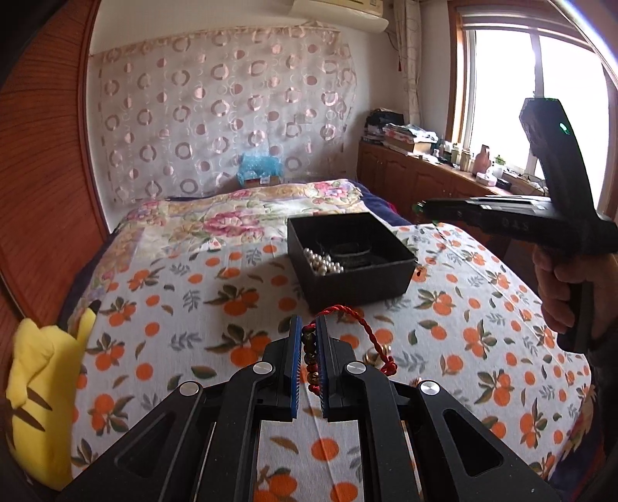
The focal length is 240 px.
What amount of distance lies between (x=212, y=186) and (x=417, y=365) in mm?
2065

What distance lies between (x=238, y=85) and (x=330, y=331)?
6.627 feet

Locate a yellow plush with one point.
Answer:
(43, 386)

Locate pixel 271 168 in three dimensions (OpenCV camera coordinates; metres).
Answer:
(-0.318, -0.802, 1.896)

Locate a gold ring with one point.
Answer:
[373,357]

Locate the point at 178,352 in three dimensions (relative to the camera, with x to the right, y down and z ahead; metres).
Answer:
(-0.132, 0.091, 0.204)

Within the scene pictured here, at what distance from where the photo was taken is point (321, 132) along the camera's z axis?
6.256 ft

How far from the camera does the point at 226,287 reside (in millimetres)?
286

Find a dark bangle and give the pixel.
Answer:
[352, 251]

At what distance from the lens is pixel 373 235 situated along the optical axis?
1.107 feet

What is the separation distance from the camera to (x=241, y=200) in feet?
4.094

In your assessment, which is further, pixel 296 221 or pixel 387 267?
pixel 296 221

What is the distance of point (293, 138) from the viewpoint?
1.891 metres

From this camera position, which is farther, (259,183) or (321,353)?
(259,183)

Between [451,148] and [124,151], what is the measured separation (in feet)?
8.775

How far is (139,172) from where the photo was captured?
152.8 centimetres

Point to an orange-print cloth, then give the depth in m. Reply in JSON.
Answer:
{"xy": [193, 309], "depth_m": 0.253}

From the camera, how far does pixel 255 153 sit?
1881 millimetres

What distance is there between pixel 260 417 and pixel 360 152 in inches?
95.30

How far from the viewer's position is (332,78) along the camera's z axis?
5.356ft

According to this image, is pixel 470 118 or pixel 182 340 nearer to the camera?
pixel 182 340

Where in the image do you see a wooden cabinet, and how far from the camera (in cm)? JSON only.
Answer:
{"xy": [425, 182], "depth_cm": 148.5}
